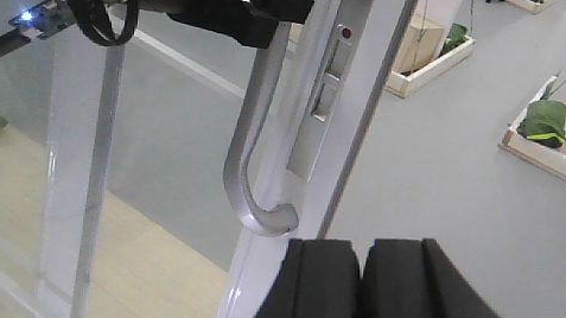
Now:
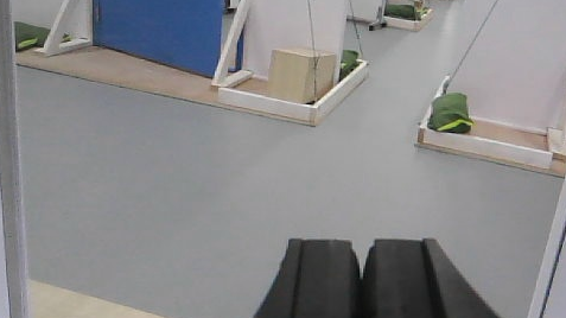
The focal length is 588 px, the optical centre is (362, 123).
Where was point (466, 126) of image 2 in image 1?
[558, 142]
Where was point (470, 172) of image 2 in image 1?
[547, 191]
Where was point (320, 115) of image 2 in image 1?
[412, 88]
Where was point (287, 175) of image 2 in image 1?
[364, 145]
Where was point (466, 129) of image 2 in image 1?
[557, 145]
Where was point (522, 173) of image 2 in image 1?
out of view
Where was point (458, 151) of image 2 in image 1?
[542, 164]
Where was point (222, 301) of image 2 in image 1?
hidden
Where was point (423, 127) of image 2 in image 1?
[512, 129]
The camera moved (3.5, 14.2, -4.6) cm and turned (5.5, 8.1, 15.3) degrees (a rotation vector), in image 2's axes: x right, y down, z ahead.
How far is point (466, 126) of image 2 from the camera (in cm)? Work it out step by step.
Same point in image 1: (558, 142)
Lens distortion: small
Corrected for the turn = (558, 142) rotated by (-5.5, -8.1, -15.3) degrees = (476, 156)
Shift in y = 156 − 126 = 30 px
Pixels from centre = 156 − 123 = 33 px
Depth = (focal length × move down − pixels from centre × move ahead) ÷ shift = (588 × 14.2 − 33 × (-4.6)) ÷ 30 = (8349.6 − (-151.8)) ÷ 30 = 8501.4 ÷ 30 = 283.4 cm
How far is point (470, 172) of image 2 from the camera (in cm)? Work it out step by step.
Same point in image 1: (547, 191)
Lens distortion: small
Corrected for the turn = (547, 191) rotated by (-5.5, -8.1, -15.3) degrees = (480, 205)
Shift in y = 205 − 172 = 33 px
Pixels from centre = 205 − 123 = 82 px
Depth = (focal length × move down − pixels from centre × move ahead) ÷ shift = (588 × 14.2 − 82 × (-4.6)) ÷ 33 = (8349.6 − (-377.2)) ÷ 33 = 8726.8 ÷ 33 = 264.4 cm
